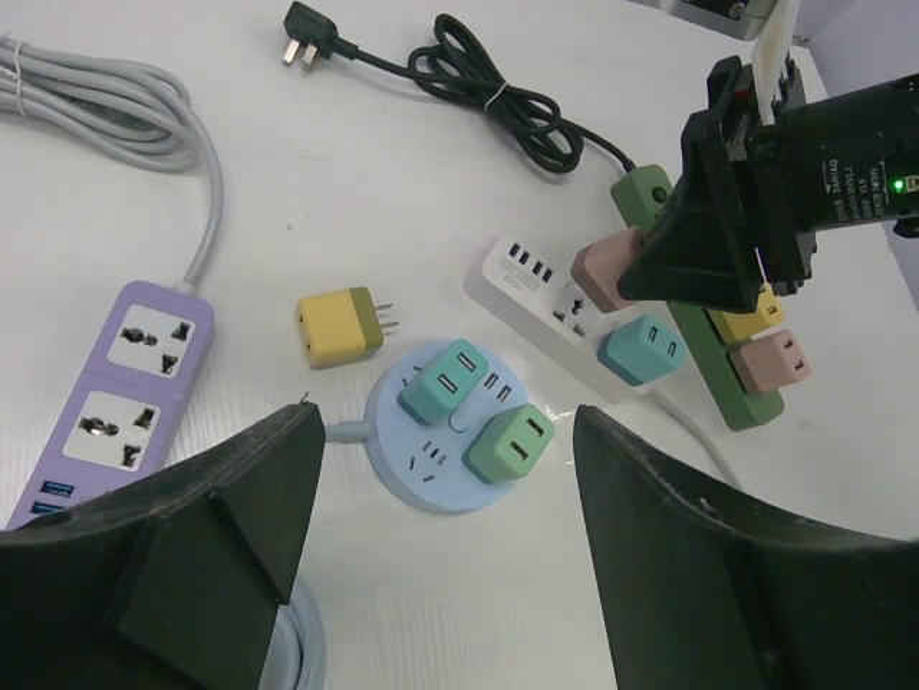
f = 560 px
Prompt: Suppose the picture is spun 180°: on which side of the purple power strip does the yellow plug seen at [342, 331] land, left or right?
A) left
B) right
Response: A)

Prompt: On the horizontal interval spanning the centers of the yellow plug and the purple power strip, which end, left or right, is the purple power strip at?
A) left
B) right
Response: A)

